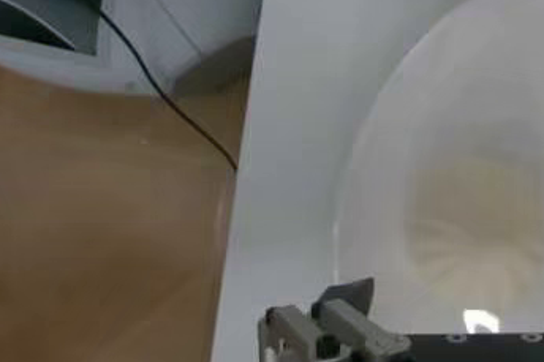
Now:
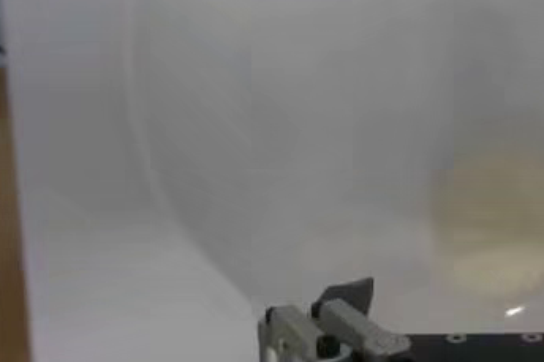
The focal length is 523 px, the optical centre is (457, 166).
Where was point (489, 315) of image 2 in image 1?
out of view
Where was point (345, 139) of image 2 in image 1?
[494, 286]
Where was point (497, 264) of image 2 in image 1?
out of view
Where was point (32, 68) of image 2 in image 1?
[254, 189]
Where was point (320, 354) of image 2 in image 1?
on the gripper
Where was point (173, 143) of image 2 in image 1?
[354, 271]
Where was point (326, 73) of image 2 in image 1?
[489, 227]
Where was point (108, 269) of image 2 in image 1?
out of view
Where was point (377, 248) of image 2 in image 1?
out of view
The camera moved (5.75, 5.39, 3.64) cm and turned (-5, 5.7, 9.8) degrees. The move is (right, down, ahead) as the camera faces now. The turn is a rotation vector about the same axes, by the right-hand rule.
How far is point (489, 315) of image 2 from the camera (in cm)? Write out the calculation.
Match in image 1: out of view, so can't triangulate
Estimated depth ≈ 29.4 cm
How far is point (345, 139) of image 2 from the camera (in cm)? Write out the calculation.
Match in image 1: (494, 286)
Lens distortion: small
Without the rotation = (494, 286) rotated by (5, -5.7, -9.8) degrees = (458, 235)
Disparity in x = 458 − 345 = 113 px
Pixels from centre = 458 − 457 = 1 px
Depth = (focal length × move right − pixels from centre × move ahead) ÷ disparity = (523 × 5.75 − 1 × 3.64) ÷ 113 = (3007.25 − 3.64) ÷ 113 = 3003.61 ÷ 113 = 26.6 cm
